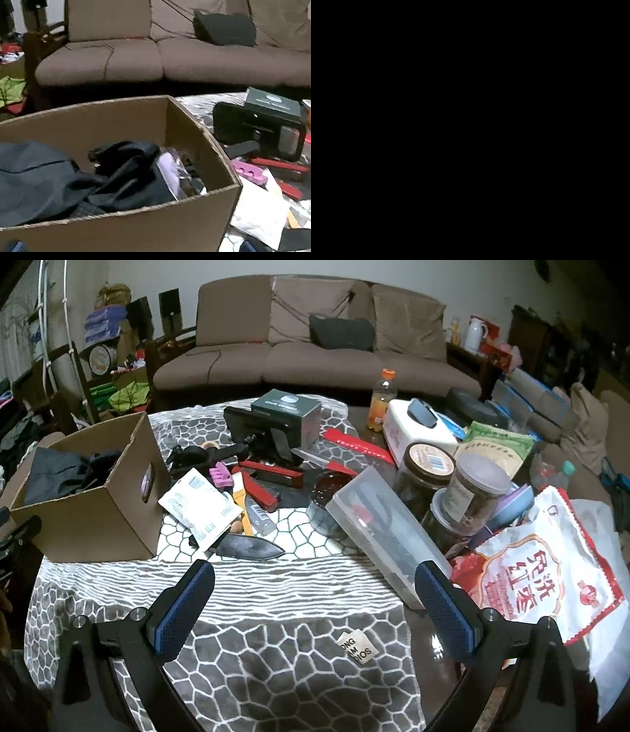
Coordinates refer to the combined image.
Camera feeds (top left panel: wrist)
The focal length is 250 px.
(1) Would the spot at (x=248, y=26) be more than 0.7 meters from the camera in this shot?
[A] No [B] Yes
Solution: [B]
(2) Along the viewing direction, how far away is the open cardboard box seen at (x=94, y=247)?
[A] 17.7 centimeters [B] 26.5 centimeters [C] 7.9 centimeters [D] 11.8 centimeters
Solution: [A]
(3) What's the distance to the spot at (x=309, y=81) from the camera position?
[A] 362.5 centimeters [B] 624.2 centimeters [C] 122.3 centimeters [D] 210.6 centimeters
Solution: [C]
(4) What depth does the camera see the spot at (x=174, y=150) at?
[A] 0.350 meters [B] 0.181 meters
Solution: [A]
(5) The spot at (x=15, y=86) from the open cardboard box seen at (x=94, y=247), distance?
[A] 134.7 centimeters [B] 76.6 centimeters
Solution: [A]
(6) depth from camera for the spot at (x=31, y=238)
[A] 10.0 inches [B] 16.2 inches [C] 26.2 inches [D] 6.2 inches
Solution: [D]
